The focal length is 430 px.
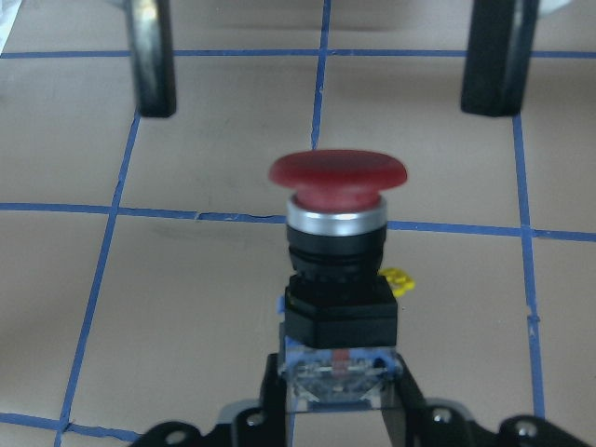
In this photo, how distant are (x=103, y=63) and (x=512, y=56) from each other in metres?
0.619

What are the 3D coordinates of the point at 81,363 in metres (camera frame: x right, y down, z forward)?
(-0.239, 0.151, 0.471)

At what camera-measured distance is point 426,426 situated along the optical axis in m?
0.111

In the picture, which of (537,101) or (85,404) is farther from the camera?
(537,101)

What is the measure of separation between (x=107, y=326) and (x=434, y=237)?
376 millimetres

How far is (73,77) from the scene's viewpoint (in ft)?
1.980

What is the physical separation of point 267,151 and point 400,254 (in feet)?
0.668

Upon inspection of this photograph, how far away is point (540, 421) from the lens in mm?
106

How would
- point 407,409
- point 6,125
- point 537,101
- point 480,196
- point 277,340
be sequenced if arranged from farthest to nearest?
point 6,125, point 537,101, point 480,196, point 277,340, point 407,409

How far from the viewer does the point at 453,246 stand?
0.471 m

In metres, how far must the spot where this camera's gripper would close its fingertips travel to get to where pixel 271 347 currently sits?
0.305

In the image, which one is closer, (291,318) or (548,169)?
(291,318)

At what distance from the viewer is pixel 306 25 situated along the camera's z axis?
59.0 cm

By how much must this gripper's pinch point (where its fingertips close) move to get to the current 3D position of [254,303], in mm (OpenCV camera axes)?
(-63, 28, 312)

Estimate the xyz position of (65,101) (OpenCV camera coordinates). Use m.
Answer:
(-0.322, -0.169, 0.591)

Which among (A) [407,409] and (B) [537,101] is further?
(B) [537,101]

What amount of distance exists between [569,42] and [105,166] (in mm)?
607

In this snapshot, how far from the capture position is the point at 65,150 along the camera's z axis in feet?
1.854

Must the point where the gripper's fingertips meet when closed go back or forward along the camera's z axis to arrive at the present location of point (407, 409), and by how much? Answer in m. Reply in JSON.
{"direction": "back", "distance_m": 0.041}

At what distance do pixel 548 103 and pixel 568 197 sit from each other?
0.401ft

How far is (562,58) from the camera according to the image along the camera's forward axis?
53.5cm

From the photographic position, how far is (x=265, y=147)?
0.535 metres

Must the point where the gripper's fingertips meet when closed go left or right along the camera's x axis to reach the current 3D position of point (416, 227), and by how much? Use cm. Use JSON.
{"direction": "right", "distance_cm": 11.7}

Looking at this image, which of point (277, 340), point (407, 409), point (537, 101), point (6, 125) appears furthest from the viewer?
point (6, 125)

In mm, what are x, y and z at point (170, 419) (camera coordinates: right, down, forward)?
(-134, 201, 445)

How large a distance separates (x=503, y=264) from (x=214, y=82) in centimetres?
42.0

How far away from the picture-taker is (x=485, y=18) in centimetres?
12.3
